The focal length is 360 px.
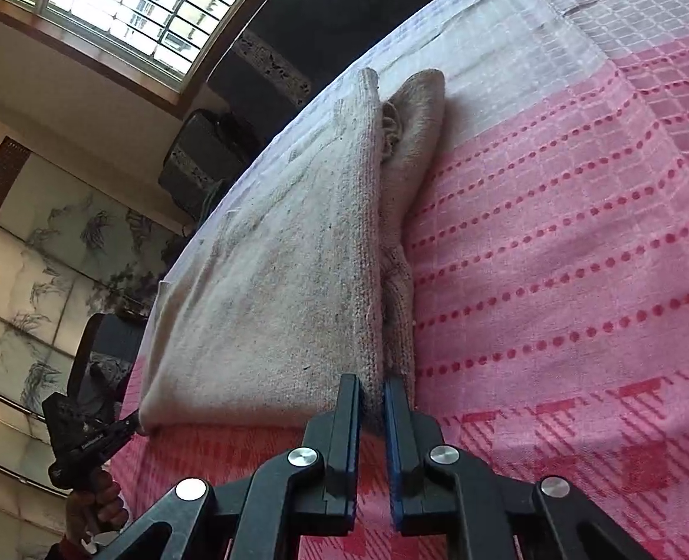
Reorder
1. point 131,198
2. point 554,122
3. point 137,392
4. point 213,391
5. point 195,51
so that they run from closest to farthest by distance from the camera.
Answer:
1. point 554,122
2. point 213,391
3. point 137,392
4. point 195,51
5. point 131,198

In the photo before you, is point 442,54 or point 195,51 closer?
point 442,54

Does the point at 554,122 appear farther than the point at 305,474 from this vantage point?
Yes

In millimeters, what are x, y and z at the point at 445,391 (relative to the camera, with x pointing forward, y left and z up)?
(120, -35, -39)

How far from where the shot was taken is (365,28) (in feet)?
3.086

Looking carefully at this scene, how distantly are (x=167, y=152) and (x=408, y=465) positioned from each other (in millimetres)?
2171

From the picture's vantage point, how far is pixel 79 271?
177.3 cm

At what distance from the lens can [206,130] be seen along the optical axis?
149.4 cm

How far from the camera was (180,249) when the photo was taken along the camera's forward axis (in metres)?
2.179

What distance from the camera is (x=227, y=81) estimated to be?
1.275 metres

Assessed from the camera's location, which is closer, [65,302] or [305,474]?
[305,474]

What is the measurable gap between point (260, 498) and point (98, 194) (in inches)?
95.43

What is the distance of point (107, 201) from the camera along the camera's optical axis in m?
1.887

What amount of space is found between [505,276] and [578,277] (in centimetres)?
2.8

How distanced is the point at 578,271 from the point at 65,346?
2429 millimetres

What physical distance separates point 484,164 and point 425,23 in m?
0.270

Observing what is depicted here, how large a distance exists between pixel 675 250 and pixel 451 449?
0.086 meters

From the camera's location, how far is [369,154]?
165 millimetres

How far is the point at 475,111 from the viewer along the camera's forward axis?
177 millimetres

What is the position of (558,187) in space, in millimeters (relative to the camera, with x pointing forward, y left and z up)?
(116, -80, 36)

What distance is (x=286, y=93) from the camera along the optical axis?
1.254 metres

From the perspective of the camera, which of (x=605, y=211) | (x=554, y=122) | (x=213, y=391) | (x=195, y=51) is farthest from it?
(x=195, y=51)

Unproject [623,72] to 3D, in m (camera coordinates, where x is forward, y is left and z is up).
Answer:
(0.104, -0.120, 0.093)
